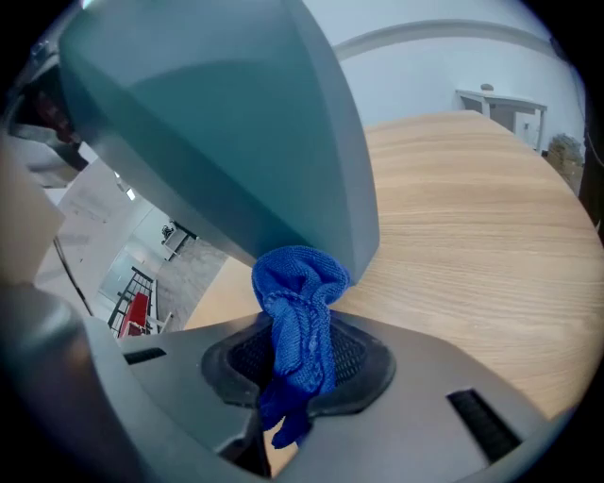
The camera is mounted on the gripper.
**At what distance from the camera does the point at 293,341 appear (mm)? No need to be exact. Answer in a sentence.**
The camera is 69 millimeters from the point at 293,341.

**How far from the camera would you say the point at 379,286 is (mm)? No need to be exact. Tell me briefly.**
Roughly 151 millimeters from the viewpoint.

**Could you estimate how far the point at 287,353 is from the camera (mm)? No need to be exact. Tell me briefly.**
66 millimeters or so.

